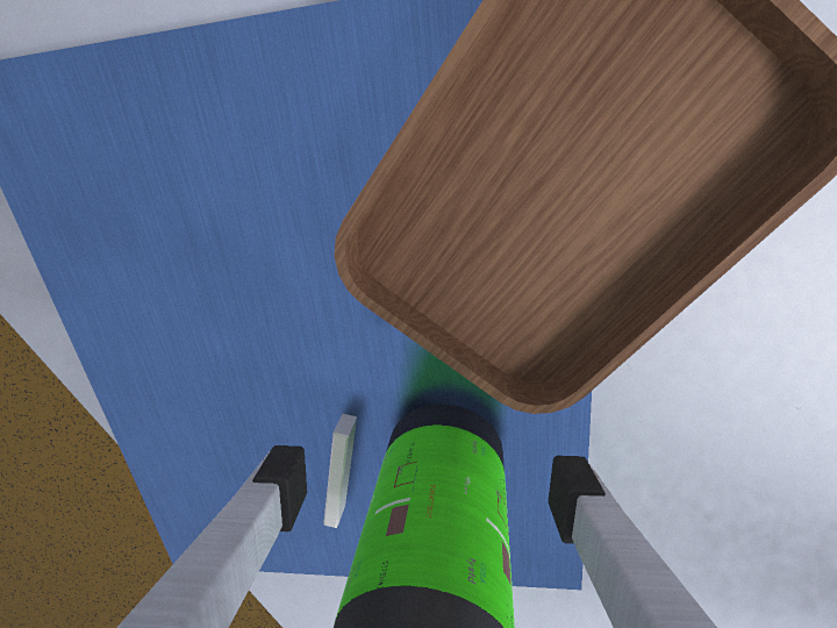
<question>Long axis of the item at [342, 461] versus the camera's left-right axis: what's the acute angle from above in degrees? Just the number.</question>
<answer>80</answer>
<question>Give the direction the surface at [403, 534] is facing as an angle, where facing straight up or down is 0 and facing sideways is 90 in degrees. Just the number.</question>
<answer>90</answer>
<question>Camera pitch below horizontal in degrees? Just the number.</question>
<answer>66</answer>
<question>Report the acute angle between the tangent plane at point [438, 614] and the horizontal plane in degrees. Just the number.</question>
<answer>90</answer>
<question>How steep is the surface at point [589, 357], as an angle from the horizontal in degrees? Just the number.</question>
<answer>89</answer>
